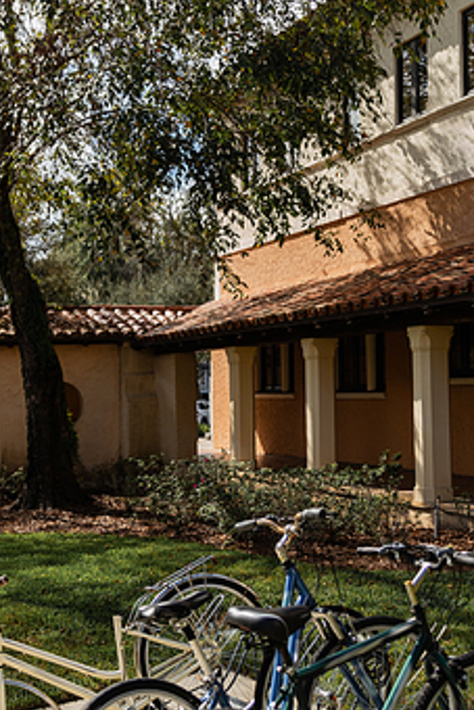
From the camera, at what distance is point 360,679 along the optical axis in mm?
3890

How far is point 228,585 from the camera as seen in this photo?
4708 mm

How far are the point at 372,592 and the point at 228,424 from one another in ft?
44.0

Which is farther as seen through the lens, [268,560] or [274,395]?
[274,395]

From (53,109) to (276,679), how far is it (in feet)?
29.4

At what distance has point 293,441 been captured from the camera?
2013cm

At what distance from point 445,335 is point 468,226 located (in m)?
2.28

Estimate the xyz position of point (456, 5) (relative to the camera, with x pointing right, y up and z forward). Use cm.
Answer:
(324, 517, 1461)

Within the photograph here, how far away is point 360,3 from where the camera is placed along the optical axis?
11.9 meters

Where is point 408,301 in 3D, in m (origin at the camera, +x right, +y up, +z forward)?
(2.01, 0.62, 11.55)

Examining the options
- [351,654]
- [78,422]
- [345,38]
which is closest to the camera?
[351,654]

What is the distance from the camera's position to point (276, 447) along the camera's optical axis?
20.7m

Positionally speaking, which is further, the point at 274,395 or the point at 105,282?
the point at 105,282

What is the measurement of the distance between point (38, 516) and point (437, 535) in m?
6.22

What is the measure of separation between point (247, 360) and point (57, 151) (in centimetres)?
752

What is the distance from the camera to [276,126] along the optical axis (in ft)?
37.0

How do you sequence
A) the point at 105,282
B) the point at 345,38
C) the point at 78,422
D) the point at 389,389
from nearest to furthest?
the point at 345,38
the point at 389,389
the point at 78,422
the point at 105,282

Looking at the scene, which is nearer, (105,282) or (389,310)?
(389,310)

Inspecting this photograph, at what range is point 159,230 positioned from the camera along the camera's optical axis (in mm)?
13316

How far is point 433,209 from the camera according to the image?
1496 centimetres

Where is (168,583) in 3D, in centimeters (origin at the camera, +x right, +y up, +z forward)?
(-33, -108, 454)

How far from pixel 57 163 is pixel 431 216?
5847 mm

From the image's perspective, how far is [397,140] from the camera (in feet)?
51.7
